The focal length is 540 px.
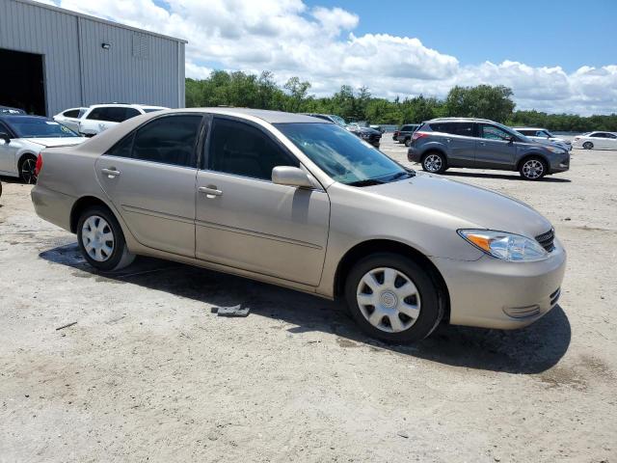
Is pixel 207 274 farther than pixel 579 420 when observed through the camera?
Yes

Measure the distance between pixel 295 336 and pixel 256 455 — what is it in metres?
1.47

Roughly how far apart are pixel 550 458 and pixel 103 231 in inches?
164

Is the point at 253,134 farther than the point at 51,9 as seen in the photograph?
No

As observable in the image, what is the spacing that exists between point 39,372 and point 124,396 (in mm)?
669

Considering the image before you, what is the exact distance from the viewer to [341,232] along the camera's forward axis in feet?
12.8

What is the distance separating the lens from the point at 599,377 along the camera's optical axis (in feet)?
11.7

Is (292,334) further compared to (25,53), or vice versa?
(25,53)

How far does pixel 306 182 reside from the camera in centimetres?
399

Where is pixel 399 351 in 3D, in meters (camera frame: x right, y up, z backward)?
(0.64, -0.85, -3.83)

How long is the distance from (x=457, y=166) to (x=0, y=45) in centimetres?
1717

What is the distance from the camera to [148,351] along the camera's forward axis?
370 centimetres

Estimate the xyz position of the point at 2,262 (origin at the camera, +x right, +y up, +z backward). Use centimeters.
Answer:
(-315, -32, -559)

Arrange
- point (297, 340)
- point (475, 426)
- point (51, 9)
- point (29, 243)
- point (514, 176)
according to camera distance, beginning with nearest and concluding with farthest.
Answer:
point (475, 426), point (297, 340), point (29, 243), point (514, 176), point (51, 9)

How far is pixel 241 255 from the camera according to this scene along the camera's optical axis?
4371mm

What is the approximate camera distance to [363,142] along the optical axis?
5246mm

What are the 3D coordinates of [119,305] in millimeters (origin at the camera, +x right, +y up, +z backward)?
(-1583, -616, -4531)

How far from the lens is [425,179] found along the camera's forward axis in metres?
4.74

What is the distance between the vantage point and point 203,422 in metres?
2.89

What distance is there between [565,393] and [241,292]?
2.75m

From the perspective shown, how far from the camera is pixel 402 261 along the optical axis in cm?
373

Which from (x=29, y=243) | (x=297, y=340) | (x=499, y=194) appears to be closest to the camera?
(x=297, y=340)

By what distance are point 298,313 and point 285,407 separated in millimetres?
1467
